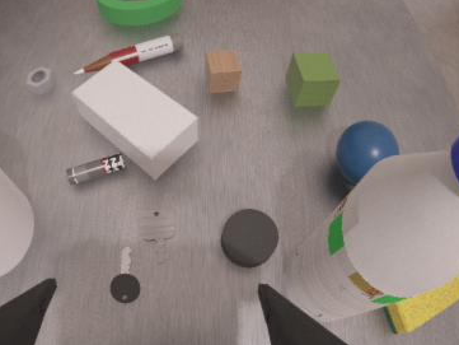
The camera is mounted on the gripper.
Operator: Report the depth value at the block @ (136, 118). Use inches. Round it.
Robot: Around 11 inches.
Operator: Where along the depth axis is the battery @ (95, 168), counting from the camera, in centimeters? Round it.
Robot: The depth is 28 centimeters.
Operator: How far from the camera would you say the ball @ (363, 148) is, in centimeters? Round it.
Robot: 27 centimeters or so.
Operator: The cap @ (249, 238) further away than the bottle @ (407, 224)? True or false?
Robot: True
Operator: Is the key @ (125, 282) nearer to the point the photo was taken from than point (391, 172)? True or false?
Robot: False
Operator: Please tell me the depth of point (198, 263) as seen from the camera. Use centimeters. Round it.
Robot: Close to 27 centimeters.
